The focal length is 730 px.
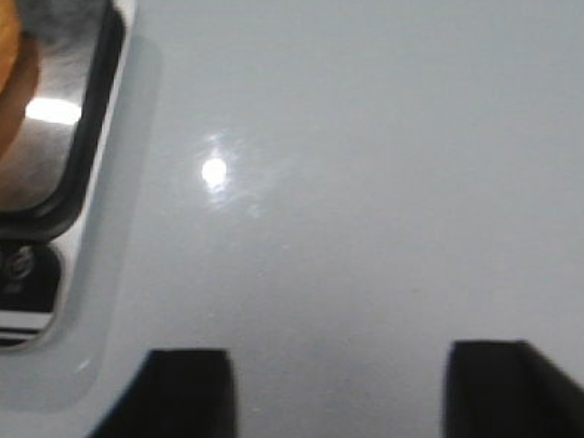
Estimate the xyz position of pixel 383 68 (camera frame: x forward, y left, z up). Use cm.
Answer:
(36.8, -4.7, 7.7)

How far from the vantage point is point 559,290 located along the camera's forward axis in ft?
1.004

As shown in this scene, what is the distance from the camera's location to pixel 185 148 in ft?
1.182

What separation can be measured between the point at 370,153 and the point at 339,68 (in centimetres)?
5.3

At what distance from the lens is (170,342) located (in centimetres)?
31.8

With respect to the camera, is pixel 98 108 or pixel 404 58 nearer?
pixel 98 108

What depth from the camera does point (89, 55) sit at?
0.345m

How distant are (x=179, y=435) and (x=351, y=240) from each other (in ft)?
0.779

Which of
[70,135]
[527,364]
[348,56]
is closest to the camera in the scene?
[527,364]

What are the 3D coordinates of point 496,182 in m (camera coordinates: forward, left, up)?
(0.332, -0.094, 0.017)

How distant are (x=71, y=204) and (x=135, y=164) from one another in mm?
46

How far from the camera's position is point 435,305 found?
310 millimetres

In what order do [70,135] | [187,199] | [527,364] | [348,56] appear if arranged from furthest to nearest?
[348,56] > [187,199] > [70,135] > [527,364]

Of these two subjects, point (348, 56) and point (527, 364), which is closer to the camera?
point (527, 364)

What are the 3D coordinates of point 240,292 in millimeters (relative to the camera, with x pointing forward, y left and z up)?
(324, 23, -32)

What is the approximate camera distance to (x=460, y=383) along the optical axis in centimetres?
11.3

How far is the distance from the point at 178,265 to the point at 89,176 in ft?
0.184

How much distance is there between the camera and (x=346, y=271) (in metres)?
0.322

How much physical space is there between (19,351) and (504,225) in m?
0.220

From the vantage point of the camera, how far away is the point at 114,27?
35.9 centimetres

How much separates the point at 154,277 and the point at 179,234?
0.075 feet

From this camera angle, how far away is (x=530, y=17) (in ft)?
1.218

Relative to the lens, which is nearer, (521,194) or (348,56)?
(521,194)
